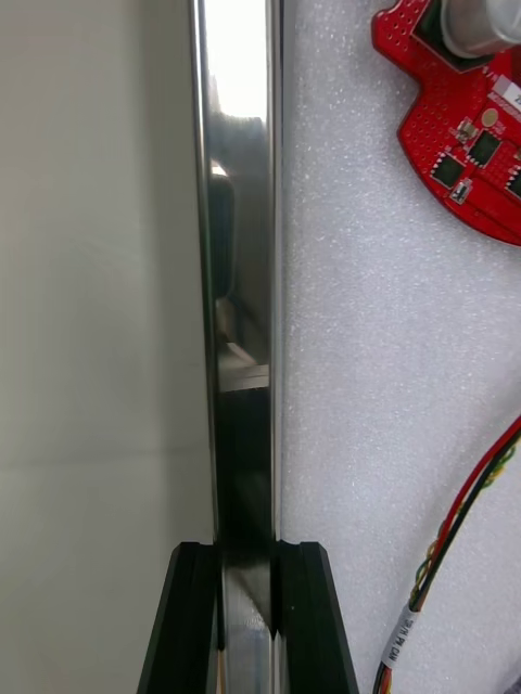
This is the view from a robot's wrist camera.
<question>From where the camera is, is the spot at 493,605 the more distant one compared to the circuit board at 444,119?</question>
<answer>Yes.</answer>
<question>farther from camera: the spot at 354,51 or the spot at 118,493?</question>
<answer>spot at 118,493</answer>
<question>distance from camera to the spot at 505,517? Measure in millimeters. Leave out the unit.</question>
<answer>154</answer>
<question>How far away from the viewer does the spot at 363,245 sit? Measure in millimeters. Leave out the unit.</question>
<answer>118</answer>
